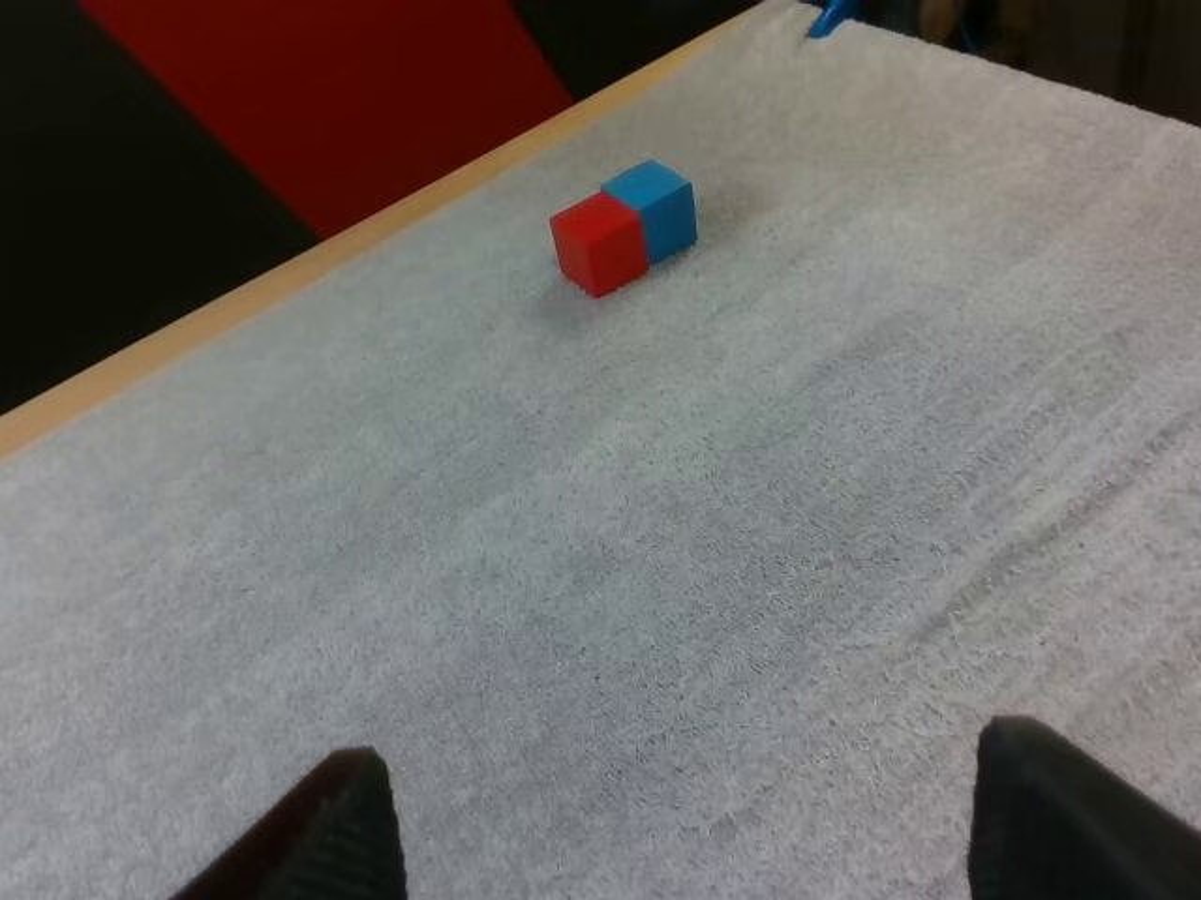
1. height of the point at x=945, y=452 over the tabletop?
0.0 inches.
